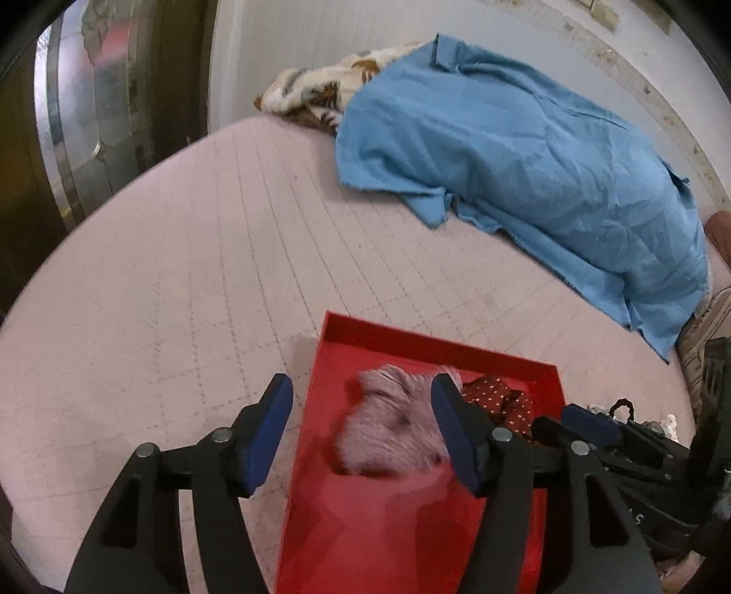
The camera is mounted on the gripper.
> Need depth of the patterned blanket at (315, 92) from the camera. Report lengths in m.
0.417 m.
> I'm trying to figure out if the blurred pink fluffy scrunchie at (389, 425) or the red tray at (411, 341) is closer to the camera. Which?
The blurred pink fluffy scrunchie.
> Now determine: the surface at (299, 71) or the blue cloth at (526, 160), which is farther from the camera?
The surface at (299, 71).
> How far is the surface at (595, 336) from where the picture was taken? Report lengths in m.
0.344 m.
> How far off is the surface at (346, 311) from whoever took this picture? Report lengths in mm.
255 mm.
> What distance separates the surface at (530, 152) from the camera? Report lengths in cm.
36.5 cm.
